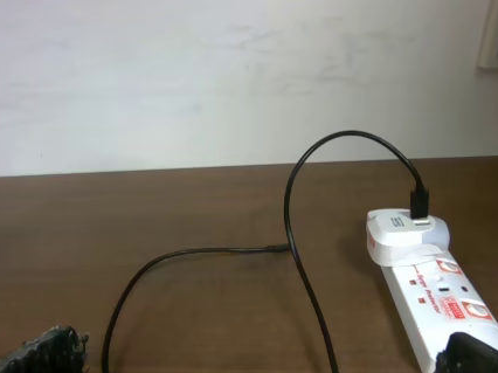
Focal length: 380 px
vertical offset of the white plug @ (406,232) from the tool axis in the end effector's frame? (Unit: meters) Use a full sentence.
The up/down offset of the white plug @ (406,232) from the tool axis, in the end effector's frame, is 0.088 m down.
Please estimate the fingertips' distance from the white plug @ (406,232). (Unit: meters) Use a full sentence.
Measured from the fingertips, the white plug @ (406,232) is 0.276 m away.
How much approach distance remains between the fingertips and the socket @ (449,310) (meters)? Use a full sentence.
In the gripper's forward direction, the gap from the tips to the socket @ (449,310) measures 0.166 m.
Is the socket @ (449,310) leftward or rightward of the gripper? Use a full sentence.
Relative to the gripper, the socket @ (449,310) is on the right.
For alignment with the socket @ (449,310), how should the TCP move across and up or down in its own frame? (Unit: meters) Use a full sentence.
To center the socket @ (449,310) on the tool axis, the gripper moves 0.144 m right and 0.124 m down.
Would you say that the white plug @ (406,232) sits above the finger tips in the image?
Yes.
